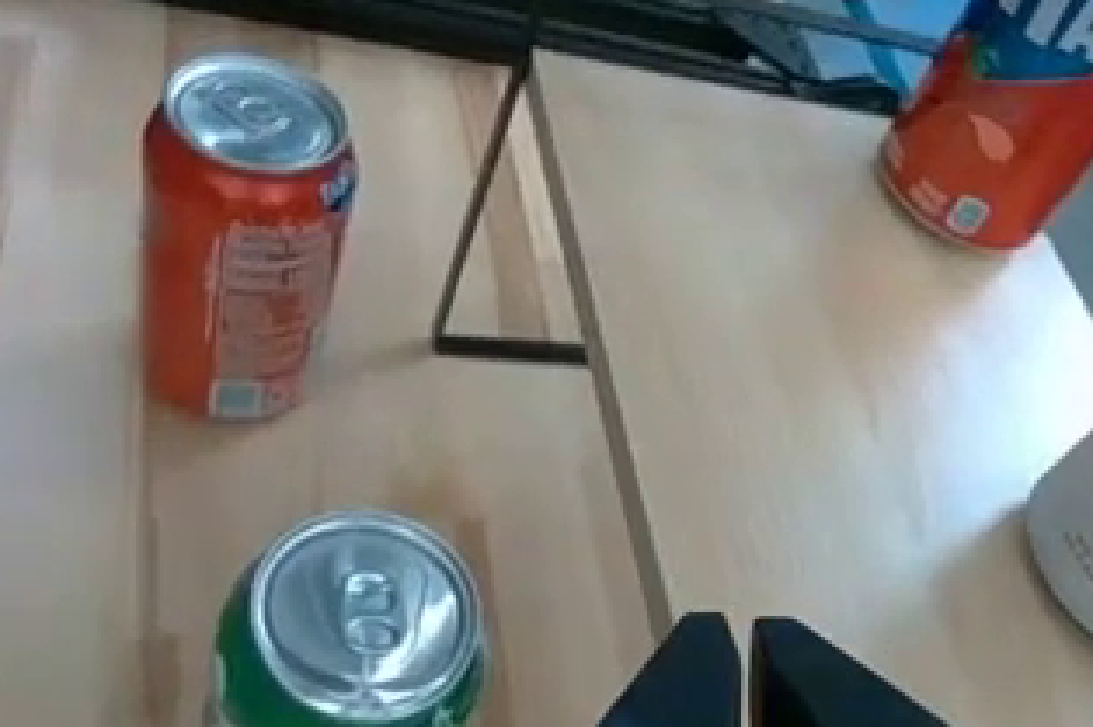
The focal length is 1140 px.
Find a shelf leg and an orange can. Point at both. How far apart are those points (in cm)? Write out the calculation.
Shelf leg: pixel (509, 349), depth ≈ 49.3 cm
Orange can: pixel (248, 231), depth ≈ 34.4 cm
Offset across the image ≈ 6.3 cm
Depth offset = 49.3 - 34.4 = 14.9 cm
Distance = √(offset across the image² + depth offset²) = √(6.3² + 14.9²) = 16.2 cm
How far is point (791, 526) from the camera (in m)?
0.293
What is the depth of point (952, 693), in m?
0.278
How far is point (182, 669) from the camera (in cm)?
36.1
